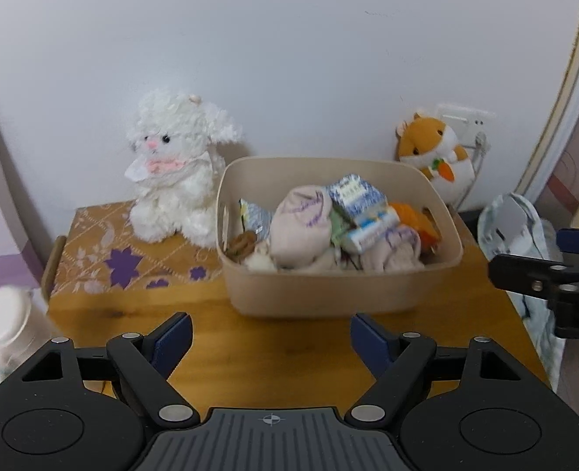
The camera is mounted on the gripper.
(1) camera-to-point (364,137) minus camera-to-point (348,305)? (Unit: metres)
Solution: 0.17 m
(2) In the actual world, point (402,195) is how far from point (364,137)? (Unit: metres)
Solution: 0.14 m
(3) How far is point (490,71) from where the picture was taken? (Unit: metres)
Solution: 0.49 m
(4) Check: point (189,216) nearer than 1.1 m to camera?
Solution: yes
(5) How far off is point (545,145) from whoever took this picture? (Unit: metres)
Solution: 0.62 m
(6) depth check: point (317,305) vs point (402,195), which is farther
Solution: point (402,195)
